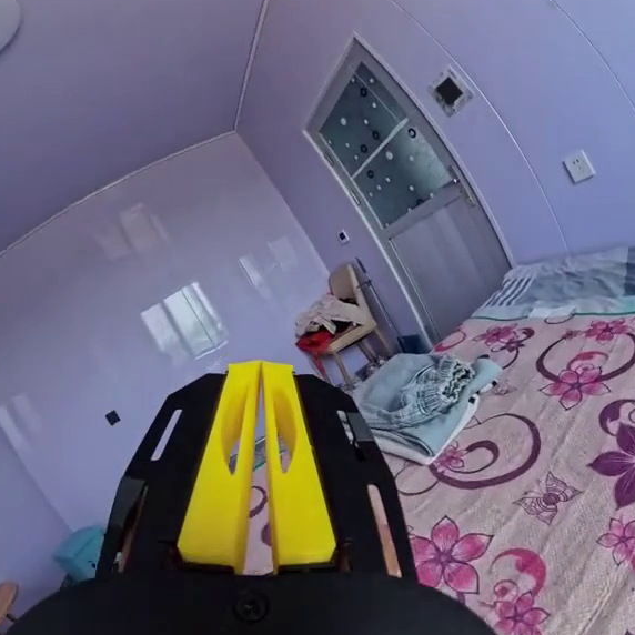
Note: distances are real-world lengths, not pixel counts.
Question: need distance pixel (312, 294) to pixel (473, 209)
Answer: It's about 1.49 meters.

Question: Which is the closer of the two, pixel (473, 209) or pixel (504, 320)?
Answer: Going with pixel (504, 320).

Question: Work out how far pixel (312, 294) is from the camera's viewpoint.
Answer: The camera is 2.56 meters from pixel (312, 294).

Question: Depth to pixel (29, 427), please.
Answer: It's 1.60 meters away.

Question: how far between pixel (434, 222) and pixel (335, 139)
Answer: I'd say 0.77 meters.

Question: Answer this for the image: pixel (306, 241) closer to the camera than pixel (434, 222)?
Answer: no

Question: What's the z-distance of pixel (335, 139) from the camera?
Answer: 1.75 meters.

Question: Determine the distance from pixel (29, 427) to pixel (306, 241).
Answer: ~2.71 meters

